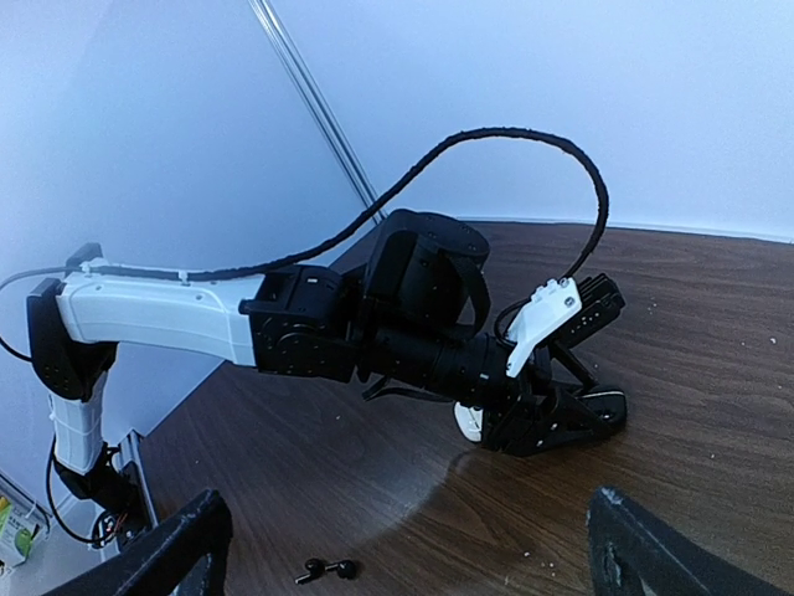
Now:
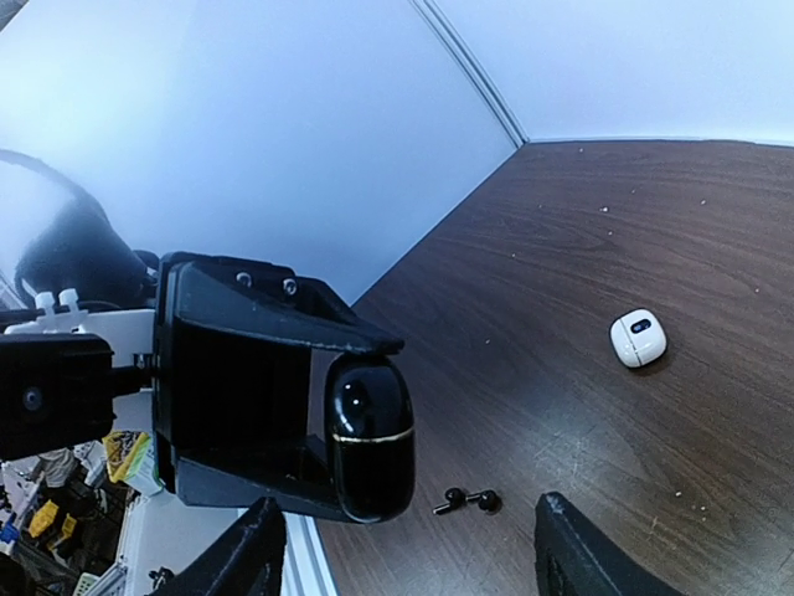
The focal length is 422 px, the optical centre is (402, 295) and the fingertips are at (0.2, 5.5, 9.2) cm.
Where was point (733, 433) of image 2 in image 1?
[575, 497]
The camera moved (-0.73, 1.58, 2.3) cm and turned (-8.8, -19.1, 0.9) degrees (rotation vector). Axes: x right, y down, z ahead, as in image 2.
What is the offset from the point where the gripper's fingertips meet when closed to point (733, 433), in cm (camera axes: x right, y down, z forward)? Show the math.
Match in image 1: (575, 497)
Lens distortion: too large to triangulate
Depth by eye: about 22.1 cm
Right of the camera: about 23.3 cm
Down from the camera: about 9.7 cm
Offset = (right, down, depth) - fingertips = (23.3, 9.7, 22.1) - (0.2, 5.5, 9.2) = (23.1, 4.2, 12.9) cm
Would closing now pinch that exact spot? no
